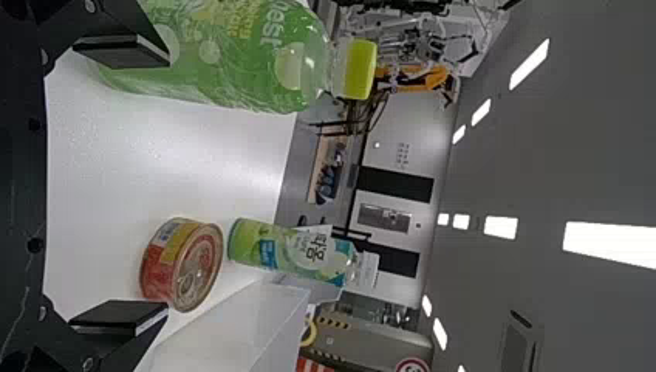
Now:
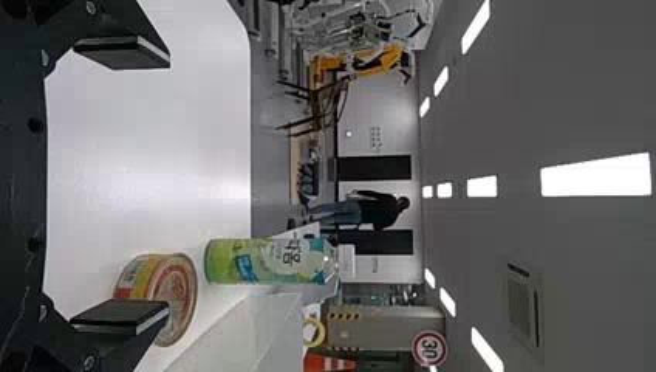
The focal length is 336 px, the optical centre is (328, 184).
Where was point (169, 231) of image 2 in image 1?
[205, 201]
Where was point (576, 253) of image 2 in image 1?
[586, 316]
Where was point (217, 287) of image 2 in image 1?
[235, 266]
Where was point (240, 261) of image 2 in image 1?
[264, 245]
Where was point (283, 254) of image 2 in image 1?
[308, 249]
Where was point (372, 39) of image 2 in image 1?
[421, 57]
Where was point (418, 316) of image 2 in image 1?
[407, 341]
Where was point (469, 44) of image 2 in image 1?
[518, 81]
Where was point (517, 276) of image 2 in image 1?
[518, 324]
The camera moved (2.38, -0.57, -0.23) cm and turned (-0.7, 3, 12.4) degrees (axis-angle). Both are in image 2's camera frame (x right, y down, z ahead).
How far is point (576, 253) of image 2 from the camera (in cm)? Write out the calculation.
In image 1: (586, 316)
Lens distortion: small
Without the rotation = (586, 316) rotated by (0.7, -3, -12.4) degrees = (579, 252)
Disparity in x = 579 - 576 = 3 px, too small to triangulate
Depth by eye ≈ 274.3 cm
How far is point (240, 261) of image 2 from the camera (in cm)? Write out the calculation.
In image 1: (264, 245)
Lens distortion: small
Without the rotation = (264, 245) rotated by (0.7, -3, -12.4) degrees = (260, 256)
Disparity in x = 260 - 240 = 20 px
Pixels from centre = 260 - 328 = -68 px
Depth = (focal length · move right - pixels from centre · move ahead) / disparity = (336 · 2.38 - (-68) · (-0.23)) / 20 = (799.68 - 15.64) / 20 = 784.04 / 20 = 39.2 cm
